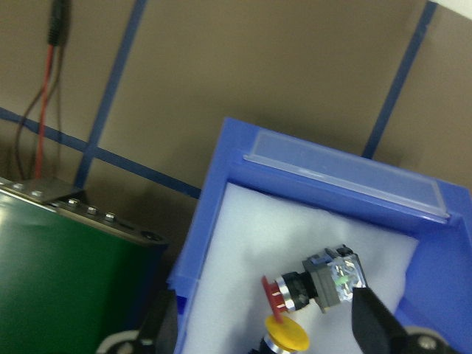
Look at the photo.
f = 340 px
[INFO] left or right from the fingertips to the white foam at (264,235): right
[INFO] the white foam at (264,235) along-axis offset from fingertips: 13.1cm
